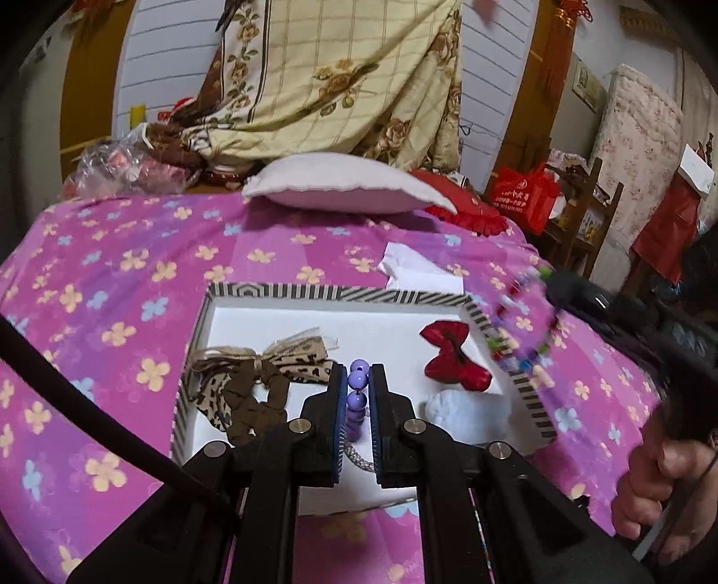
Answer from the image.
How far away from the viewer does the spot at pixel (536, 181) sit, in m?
~1.012 m
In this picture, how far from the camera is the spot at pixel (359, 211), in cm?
~55.0 cm
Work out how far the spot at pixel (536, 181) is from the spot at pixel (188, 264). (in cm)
~137.3 cm
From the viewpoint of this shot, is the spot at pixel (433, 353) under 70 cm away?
yes
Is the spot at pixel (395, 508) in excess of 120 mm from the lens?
yes
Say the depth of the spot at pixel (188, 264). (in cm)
~34.0 cm
